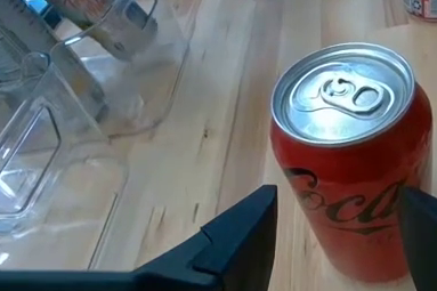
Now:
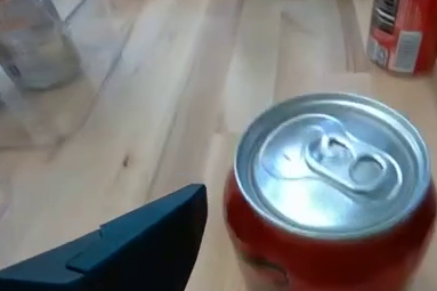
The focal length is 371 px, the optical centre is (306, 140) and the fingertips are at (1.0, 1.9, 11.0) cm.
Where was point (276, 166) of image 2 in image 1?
[301, 103]
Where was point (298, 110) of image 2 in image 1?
[315, 62]
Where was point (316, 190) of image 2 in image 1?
[330, 115]
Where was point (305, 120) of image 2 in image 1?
[321, 69]
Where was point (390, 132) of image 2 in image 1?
[385, 65]
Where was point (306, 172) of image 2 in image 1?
[322, 105]
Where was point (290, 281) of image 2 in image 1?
[319, 181]
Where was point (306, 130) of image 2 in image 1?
[321, 76]
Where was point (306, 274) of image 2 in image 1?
[329, 174]
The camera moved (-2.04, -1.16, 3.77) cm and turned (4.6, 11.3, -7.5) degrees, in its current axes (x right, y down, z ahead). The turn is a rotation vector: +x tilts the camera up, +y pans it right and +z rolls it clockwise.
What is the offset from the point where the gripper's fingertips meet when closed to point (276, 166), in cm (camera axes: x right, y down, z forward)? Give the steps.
Match in image 1: (301, 103)
Lens distortion: small
Without the rotation = (301, 103) rotated by (-4.6, -11.3, 7.5) degrees = (230, 127)
Disparity in x = 230 - 276 = -46 px
Pixels from centre = 230 - 306 = -76 px
Depth = (focal length * move right - pixels from centre * move ahead) / disparity = (371 * (-2.04) - (-76) * 3.77) / (-46) = (-756.84 - (-286.52)) / (-46) = -470.32 / (-46) = 10.2 cm
Right of the camera = (x - centre x) * depth / focal length = (276 - 306) * 10.2 / 371 = -0.8 cm
Down from the camera = (y - centre y) * depth / focal length = (166 - 140) * 10.2 / 371 = 0.7 cm
Offset = (right, down, depth) - fingertips = (-0.8, 0.7, 10.2) - (1.0, 1.9, 11.0) = (-1.8, -1.2, -0.8) cm
Between the fingers? maybe
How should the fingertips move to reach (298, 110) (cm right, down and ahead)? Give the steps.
Match in image 1: (315, 62)
Lens distortion: small
Without the rotation = (315, 62) rotated by (-4.6, -11.3, 7.5) degrees = (250, 89)
Disparity in x = 250 - 298 = -48 px
Pixels from centre = 250 - 306 = -56 px
Depth = (focal length * move right - pixels from centre * move ahead) / disparity = (371 * (-2.04) - (-56) * 3.77) / (-48) = (-756.84 - (-211.12)) / (-48) = -545.72 / (-48) = 11.4 cm
Right of the camera = (x - centre x) * depth / focal length = (298 - 306) * 11.4 / 371 = -0.2 cm
Down from the camera = (y - centre y) * depth / focal length = (110 - 140) * 11.4 / 371 = -0.9 cm
Offset = (right, down, depth) - fingertips = (-0.2, -0.9, 11.4) - (1.0, 1.9, 11.0) = (-1.2, -2.8, 0.4) cm
Between the fingers? no
